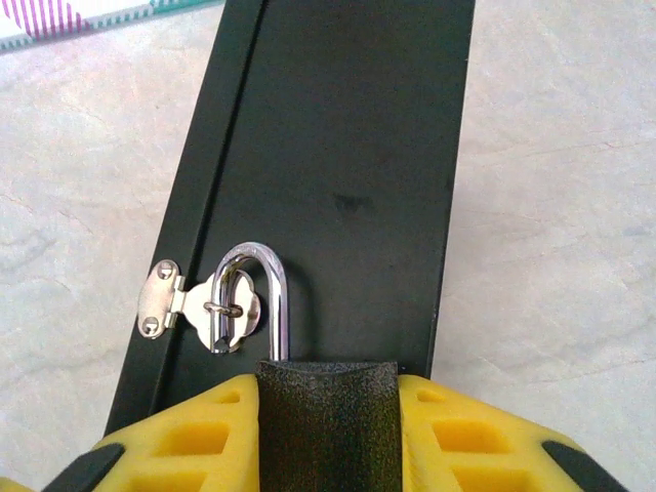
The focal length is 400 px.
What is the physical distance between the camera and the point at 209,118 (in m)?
0.137

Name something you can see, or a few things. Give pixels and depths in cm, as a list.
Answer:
- pale marbled table (554, 205): 26.4 cm
- padlock (308, 372): 7.9 cm
- box (349, 133): 11.8 cm
- hasp (190, 303): 11.2 cm

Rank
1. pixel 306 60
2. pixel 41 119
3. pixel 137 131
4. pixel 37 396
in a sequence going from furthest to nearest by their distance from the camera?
pixel 41 119 → pixel 137 131 → pixel 37 396 → pixel 306 60

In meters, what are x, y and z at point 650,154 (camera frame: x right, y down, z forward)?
(0.210, -0.060, 0.256)

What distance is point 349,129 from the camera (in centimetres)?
11.8

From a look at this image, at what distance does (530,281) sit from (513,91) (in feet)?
0.459

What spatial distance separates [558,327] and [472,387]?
6.4cm

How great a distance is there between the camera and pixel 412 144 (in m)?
0.110

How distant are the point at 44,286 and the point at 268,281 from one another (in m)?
0.358

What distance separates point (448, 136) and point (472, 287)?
7.08 inches

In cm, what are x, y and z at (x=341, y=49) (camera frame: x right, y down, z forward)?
(0.6, -6.3, 12.8)

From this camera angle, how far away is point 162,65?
39.7 cm

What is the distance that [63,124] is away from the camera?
1.362ft

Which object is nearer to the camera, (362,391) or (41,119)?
(362,391)

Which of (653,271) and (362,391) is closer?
(362,391)

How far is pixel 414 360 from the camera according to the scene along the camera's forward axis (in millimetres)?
93

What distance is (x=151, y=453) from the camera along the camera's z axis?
6.3 cm

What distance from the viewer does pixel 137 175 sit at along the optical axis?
14.51 inches
